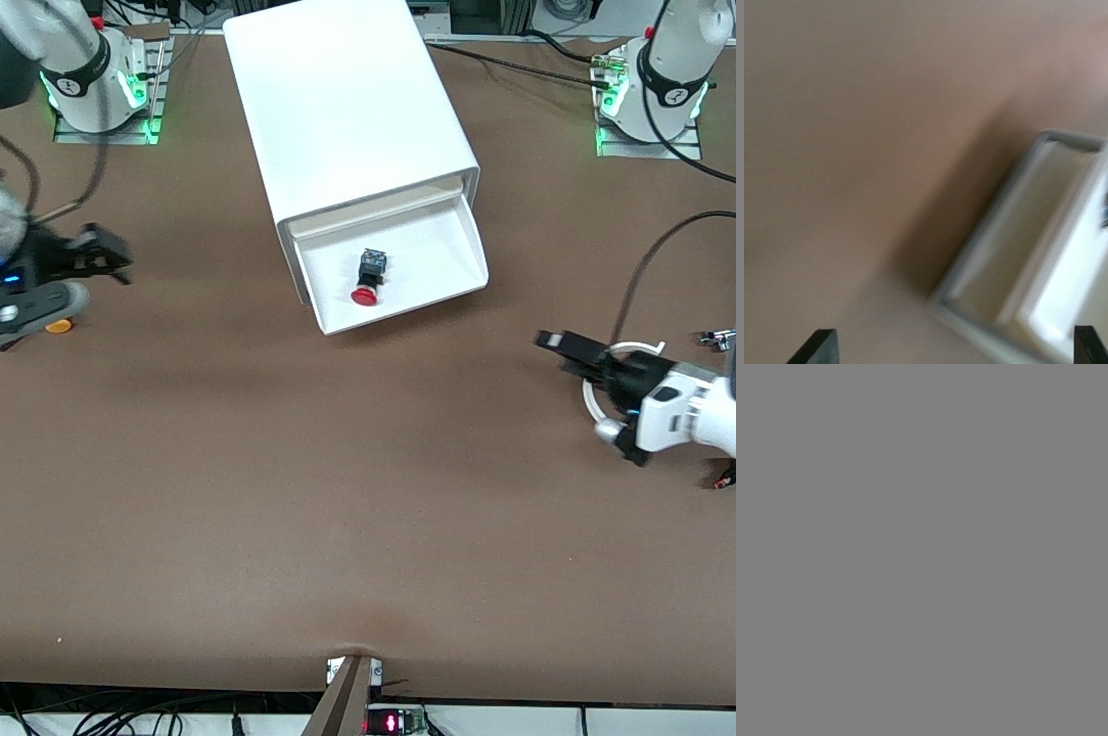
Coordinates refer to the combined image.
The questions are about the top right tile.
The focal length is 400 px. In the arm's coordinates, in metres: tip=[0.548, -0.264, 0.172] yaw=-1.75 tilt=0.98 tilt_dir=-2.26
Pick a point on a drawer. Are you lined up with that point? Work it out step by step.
Drawer: at (1071, 284)
Going straight down, the gripper lands at: (752, 206)
Offset right in the picture: about 0.216 m
Offset up in the picture: about -0.156 m
Picture right, in the arm's axes = (cos(yaw), sin(yaw)) = (cos(-1.75), sin(-1.75)) = (-0.178, -0.984)
Picture up, in the arm's axes = (-sin(yaw), cos(yaw)) = (0.984, -0.178)
Move = offset right * picture right + offset up * picture up = 0.216 * (-0.178, -0.984) + (-0.156) * (0.984, -0.178) = (-0.192, -0.185) m
Target = tip + move = (0.548, -0.264) + (-0.192, -0.185) = (0.356, -0.449) m
Length of the move = sqrt((-0.192)^2 + (-0.185)^2) = 0.267 m
Lined up (within 0.02 m)? 0.267 >= 0.02, so no
